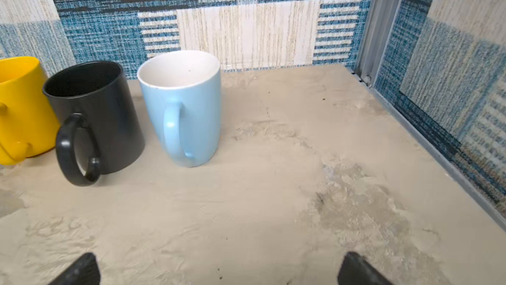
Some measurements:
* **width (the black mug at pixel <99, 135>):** 0.078 m
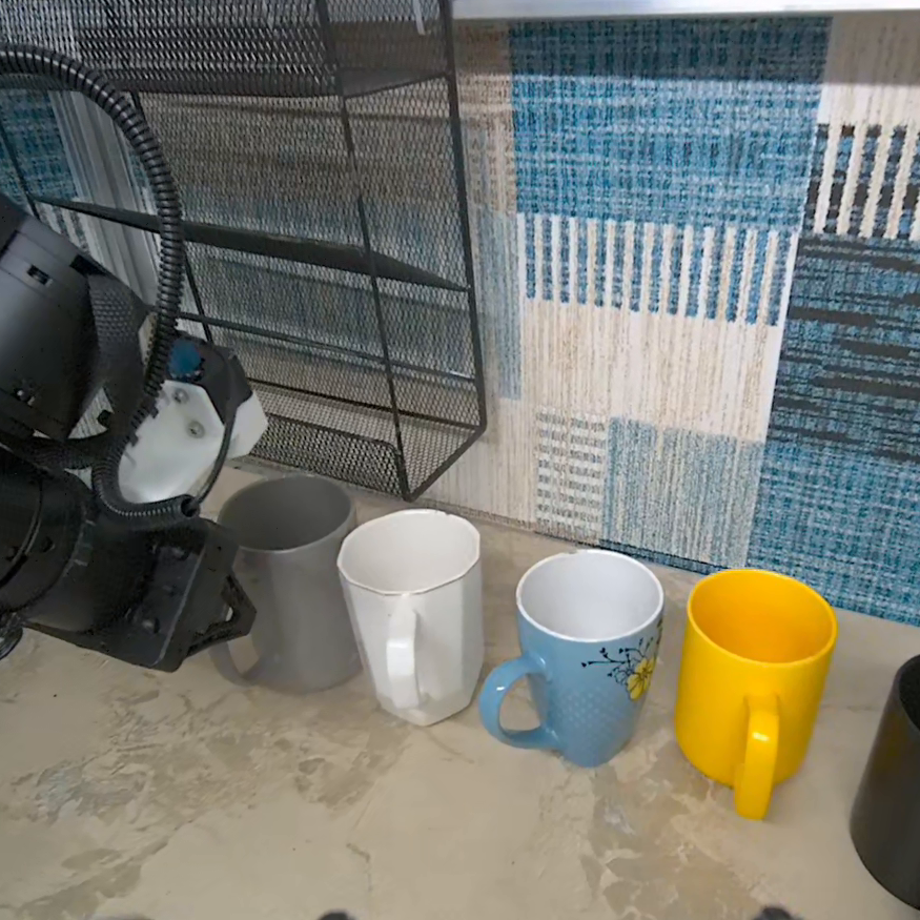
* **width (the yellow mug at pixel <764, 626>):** 0.074 m
